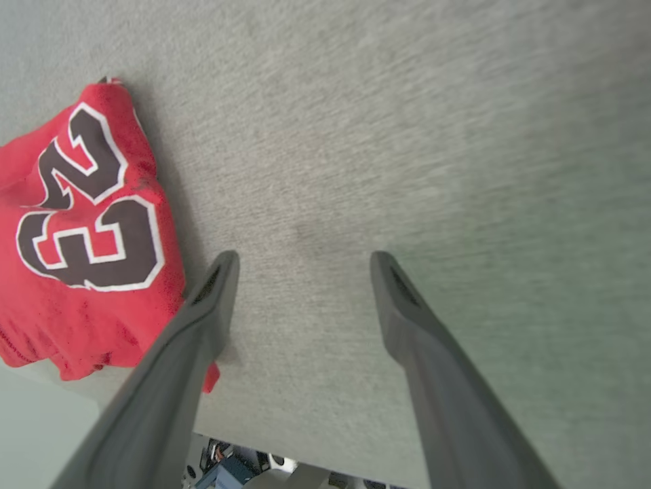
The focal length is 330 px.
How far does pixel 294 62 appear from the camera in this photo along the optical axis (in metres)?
0.113

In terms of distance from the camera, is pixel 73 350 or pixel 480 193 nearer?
pixel 480 193

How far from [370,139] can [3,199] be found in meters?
0.218

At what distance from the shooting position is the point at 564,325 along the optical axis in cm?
9.5

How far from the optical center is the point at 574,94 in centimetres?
8.3

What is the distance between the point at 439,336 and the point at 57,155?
0.183 m

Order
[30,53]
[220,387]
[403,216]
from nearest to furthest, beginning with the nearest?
[403,216] → [220,387] → [30,53]

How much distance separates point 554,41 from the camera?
0.082 m

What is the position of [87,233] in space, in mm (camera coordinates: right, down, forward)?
(-103, -5, 134)

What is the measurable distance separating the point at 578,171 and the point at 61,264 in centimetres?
19.5

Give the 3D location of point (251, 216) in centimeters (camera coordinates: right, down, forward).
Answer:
(-3.0, -1.1, 13.4)

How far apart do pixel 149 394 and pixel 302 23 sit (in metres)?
0.117

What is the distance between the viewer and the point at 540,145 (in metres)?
0.088

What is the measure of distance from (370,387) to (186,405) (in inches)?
3.12

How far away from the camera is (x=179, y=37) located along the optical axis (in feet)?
0.439

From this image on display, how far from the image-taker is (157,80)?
0.144 metres

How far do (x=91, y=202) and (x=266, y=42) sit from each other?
108 millimetres

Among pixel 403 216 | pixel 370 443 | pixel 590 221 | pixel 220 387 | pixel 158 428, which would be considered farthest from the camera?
pixel 220 387

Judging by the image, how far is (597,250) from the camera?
0.088m

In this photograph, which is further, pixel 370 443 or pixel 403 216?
pixel 370 443

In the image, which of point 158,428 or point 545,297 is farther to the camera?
point 545,297

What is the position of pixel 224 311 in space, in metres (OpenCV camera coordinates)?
(-0.027, 0.018, 0.087)

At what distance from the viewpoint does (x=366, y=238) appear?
114 mm
